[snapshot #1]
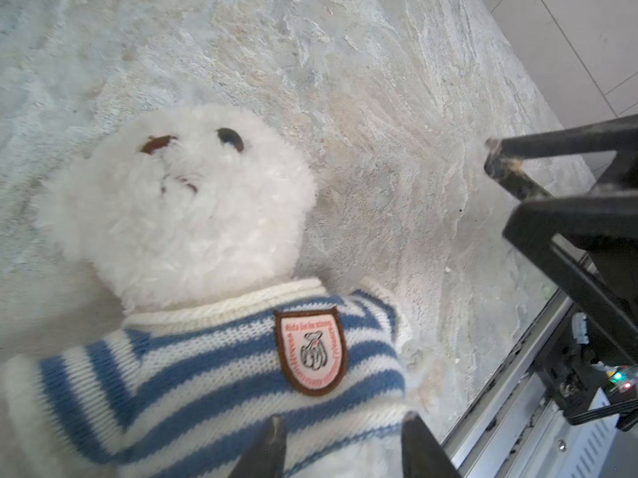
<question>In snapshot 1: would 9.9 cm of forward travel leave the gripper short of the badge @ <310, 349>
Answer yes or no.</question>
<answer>no</answer>
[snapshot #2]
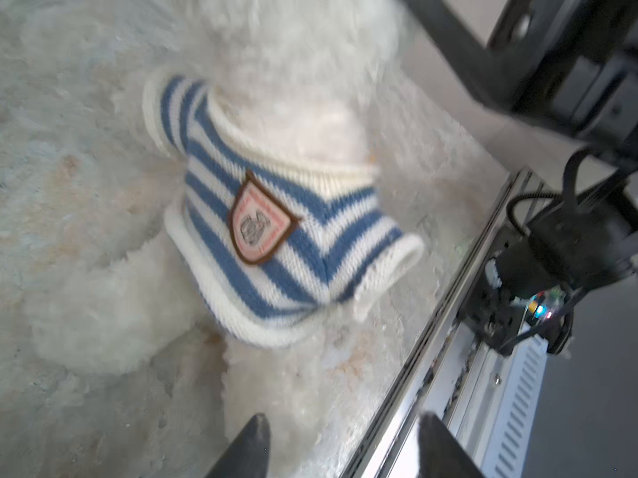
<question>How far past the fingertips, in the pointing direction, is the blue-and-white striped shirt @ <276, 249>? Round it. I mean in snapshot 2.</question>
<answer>6 cm from the fingertips.</answer>
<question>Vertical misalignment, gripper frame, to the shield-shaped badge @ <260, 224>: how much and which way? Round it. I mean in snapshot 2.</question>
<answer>Go 4 cm up.</answer>
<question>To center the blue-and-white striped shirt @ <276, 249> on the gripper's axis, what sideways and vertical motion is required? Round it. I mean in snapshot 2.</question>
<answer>You'd go 3 cm to the left and 3 cm up.</answer>
